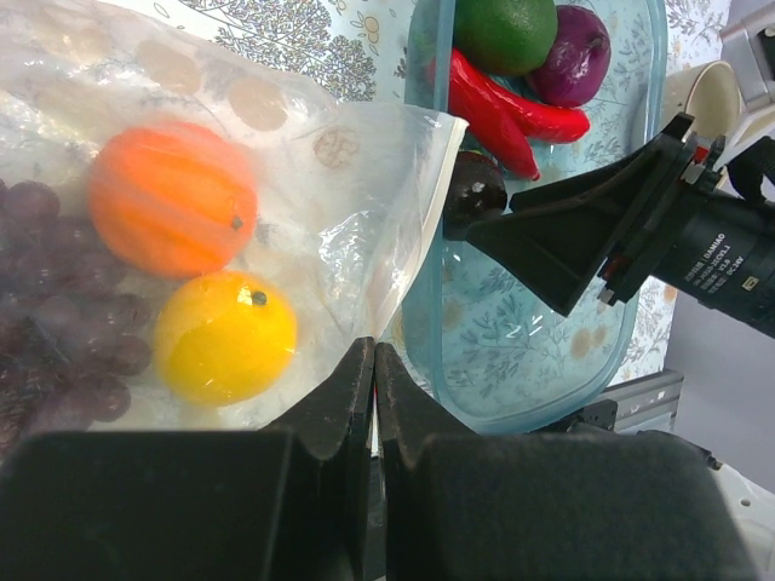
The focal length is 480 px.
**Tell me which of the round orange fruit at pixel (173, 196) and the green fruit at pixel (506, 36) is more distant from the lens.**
the green fruit

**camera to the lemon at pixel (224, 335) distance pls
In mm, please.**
216 millimetres

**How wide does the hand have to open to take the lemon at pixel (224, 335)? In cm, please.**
6.7 centimetres

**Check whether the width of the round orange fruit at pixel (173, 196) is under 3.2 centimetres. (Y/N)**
N

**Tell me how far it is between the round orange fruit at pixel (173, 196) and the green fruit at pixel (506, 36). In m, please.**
0.251 metres

